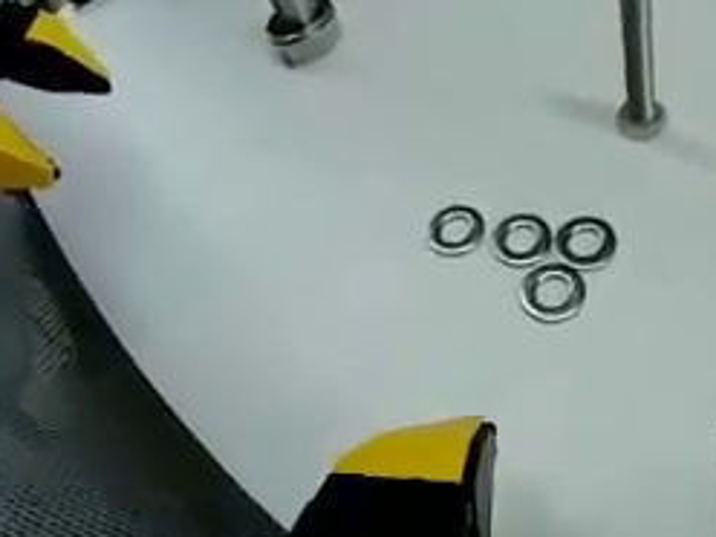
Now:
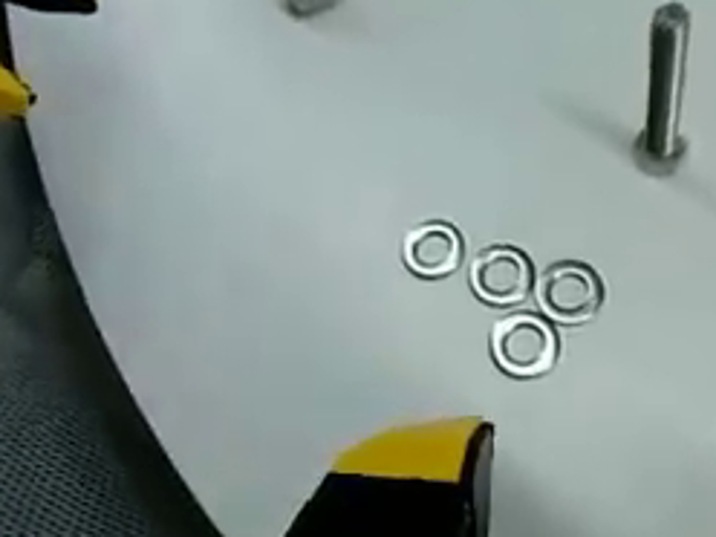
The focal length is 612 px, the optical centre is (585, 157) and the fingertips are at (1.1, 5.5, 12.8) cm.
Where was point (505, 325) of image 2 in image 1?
[531, 280]
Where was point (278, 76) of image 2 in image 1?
[279, 119]
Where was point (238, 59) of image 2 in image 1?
[240, 110]
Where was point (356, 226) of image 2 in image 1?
[377, 224]
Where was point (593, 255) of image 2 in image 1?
[601, 211]
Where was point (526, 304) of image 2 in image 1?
[547, 260]
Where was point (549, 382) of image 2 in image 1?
[574, 326]
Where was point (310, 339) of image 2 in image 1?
[346, 326]
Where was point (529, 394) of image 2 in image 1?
[554, 344]
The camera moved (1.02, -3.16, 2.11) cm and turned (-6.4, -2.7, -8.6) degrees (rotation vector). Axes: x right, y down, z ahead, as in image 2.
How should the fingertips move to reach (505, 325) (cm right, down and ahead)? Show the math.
Same point in image 1: (531, 280)
Lens distortion: small
Corrected for the turn = (531, 280) rotated by (6.4, 2.7, 8.6) degrees = (548, 203)
Disparity in y = 203 − 325 = -122 px
Pixels from centre = 203 − 157 = 46 px
Depth = (focal length × move down − pixels from centre × move ahead) / disparity = (612 × (-3.16) − 46 × 2.11) / (-122) = (-1933.92 − 97.06) / (-122) = -2030.98 / (-122) = 16.6 cm
Right of the camera = (x − centre x) × depth / focal length = (505 − 585) × 16.6 / 612 = -2.2 cm
Down from the camera = (y − centre y) × depth / focal length = (325 − 157) × 16.6 / 612 = 4.6 cm
Offset = (right, down, depth) − fingertips = (-2.2, 4.6, 16.6) − (1.1, 5.5, 12.8) = (-3.3, -0.9, 3.8) cm
Would the fingertips close on that exact spot? no
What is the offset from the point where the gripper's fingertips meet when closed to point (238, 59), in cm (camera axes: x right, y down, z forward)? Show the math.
Same point in image 1: (240, 110)
Lens distortion: significant, but it mostly cancels in the depth
Corrected for the turn = (240, 110) rotated by (6.4, 2.7, 8.6) degrees = (287, -6)
Disparity in y = -6 − 59 = -65 px
Pixels from centre = -6 − 157 = -163 px
Depth = (focal length × move down − pixels from centre × move ahead) / disparity = (612 × (-3.16) − (-163) × 2.11) / (-65) = (-1933.92 − (-343.93)) / (-65) = -1589.99 / (-65) = 24.5 cm
Right of the camera ≈ -15.9 cm
Down from the camera ≈ -4.5 cm
Offset = (right, down, depth) − fingertips = (-15.9, -4.5, 24.5) − (1.1, 5.5, 12.8) = (-17.0, -10.0, 11.7) cm
Would the fingertips close on that exact spot? no
